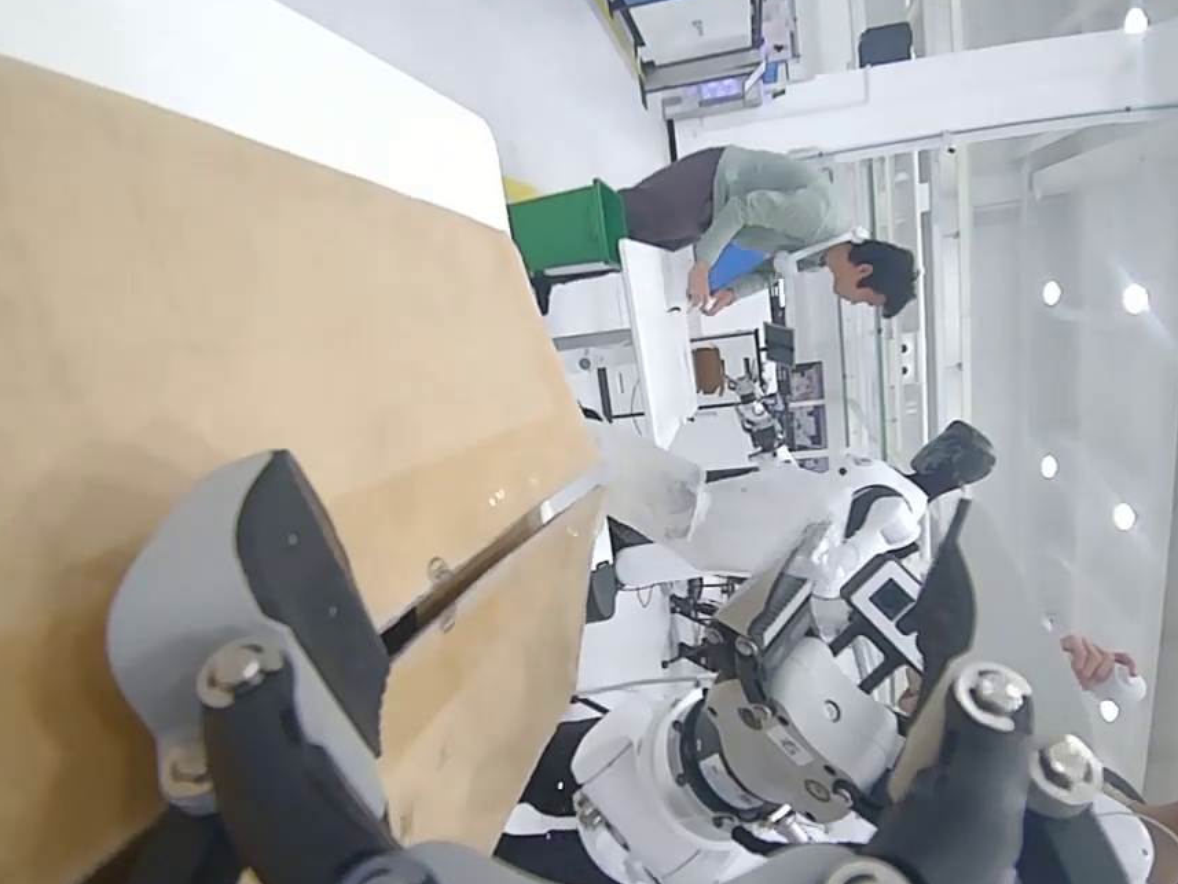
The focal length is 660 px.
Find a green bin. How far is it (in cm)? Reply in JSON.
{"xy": [562, 230], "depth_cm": 197.3}
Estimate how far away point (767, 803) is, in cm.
28.0
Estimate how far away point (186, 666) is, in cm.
8.1
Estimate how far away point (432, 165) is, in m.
0.573
